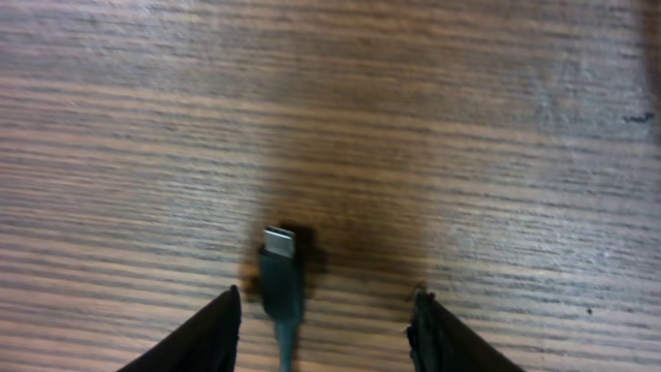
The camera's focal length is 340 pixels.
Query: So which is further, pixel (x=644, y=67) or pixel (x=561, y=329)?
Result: pixel (x=561, y=329)
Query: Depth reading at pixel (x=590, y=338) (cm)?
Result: 9.6 centimetres
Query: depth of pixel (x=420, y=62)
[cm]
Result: 6.6 centimetres
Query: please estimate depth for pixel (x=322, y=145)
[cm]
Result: 7.6 centimetres
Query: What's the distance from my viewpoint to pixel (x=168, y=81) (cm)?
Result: 7.3 centimetres
